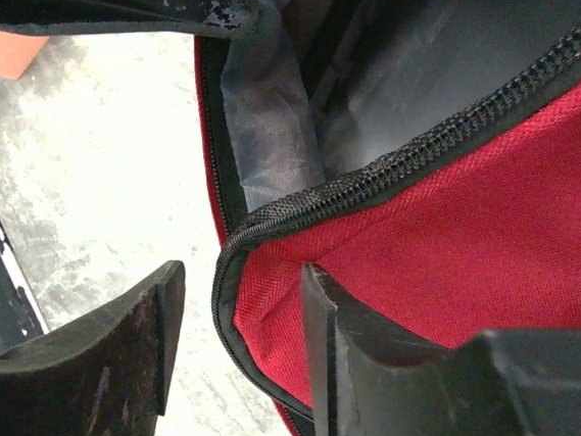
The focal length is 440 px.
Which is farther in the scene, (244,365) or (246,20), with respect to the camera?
(244,365)

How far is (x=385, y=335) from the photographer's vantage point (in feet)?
0.275

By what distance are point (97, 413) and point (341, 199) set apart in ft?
0.241

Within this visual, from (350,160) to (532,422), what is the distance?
0.201 meters

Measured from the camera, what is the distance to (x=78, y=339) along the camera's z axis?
80mm

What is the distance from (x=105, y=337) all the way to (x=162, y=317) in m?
0.036

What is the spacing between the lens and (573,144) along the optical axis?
0.622 feet

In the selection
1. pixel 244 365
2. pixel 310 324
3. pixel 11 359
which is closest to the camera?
pixel 11 359

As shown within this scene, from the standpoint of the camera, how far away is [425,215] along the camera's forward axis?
0.635ft

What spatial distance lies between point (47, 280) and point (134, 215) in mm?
87

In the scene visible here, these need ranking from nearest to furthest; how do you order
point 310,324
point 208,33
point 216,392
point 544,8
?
point 310,324, point 208,33, point 544,8, point 216,392

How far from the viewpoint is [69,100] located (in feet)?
0.949

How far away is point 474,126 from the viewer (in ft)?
0.313

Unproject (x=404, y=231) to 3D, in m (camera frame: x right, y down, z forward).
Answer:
(0.049, 0.006, 0.194)

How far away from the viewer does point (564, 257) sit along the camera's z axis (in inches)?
7.45

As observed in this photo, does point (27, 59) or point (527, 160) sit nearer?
point (527, 160)

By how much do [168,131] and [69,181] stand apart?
0.083 metres

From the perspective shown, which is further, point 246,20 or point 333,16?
point 333,16

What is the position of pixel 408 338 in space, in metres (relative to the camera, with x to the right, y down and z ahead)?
(0.022, 0.022, 0.083)

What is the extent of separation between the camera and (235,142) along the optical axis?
17.1 centimetres

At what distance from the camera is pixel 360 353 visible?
6.9 centimetres

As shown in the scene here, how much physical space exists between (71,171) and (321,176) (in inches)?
7.49

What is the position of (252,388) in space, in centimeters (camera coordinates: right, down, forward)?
(-2.3, 10.3, 26.7)
